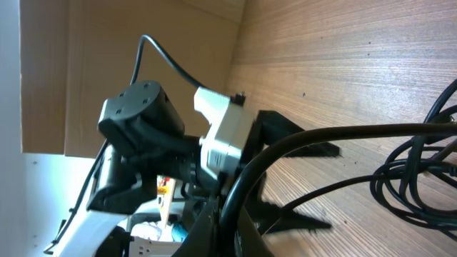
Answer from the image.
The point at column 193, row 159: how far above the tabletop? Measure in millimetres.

311

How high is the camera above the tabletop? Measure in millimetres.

381

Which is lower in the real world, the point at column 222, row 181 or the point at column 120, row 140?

point at column 222, row 181

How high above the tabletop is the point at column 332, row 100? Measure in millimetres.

0

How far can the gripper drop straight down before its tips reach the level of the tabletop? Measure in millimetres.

339

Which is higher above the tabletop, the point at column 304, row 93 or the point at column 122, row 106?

point at column 122, row 106

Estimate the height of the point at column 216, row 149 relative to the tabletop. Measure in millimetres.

319

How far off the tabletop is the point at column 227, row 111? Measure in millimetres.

313

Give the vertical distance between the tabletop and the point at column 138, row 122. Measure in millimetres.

370

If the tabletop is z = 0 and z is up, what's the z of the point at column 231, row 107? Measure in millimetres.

310

